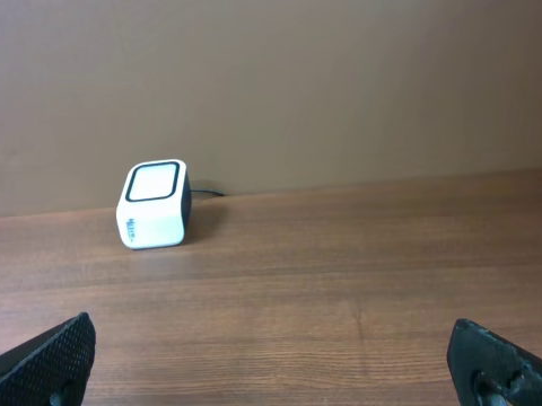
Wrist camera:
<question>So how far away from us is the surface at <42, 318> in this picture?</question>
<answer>about 39.9 cm</answer>
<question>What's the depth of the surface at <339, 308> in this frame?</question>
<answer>about 36.6 cm</answer>
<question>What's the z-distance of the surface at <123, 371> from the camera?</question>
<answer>about 32.3 cm</answer>
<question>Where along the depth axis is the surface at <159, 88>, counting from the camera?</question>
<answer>about 56.6 cm</answer>
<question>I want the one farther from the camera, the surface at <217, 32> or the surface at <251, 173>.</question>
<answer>the surface at <251, 173></answer>
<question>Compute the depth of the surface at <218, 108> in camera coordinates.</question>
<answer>about 57.9 cm</answer>
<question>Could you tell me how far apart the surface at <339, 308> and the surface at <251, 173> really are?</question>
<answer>about 32.1 cm</answer>
